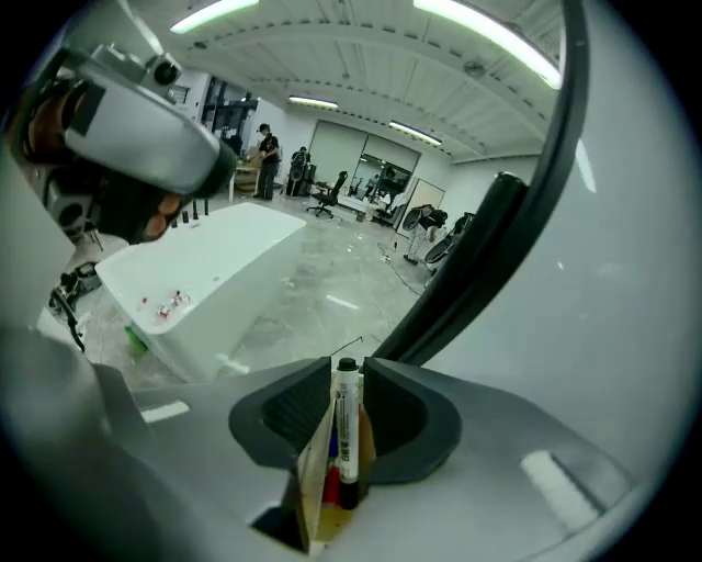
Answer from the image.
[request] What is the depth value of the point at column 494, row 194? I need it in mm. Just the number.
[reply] 68
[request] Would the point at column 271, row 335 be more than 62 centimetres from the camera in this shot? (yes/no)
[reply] yes
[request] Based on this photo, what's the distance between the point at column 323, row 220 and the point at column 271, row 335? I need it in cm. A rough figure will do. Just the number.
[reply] 303
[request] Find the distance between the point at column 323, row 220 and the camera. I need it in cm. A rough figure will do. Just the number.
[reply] 362
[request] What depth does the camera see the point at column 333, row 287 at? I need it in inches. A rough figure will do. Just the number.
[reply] 73
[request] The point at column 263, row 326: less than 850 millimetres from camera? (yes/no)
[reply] no
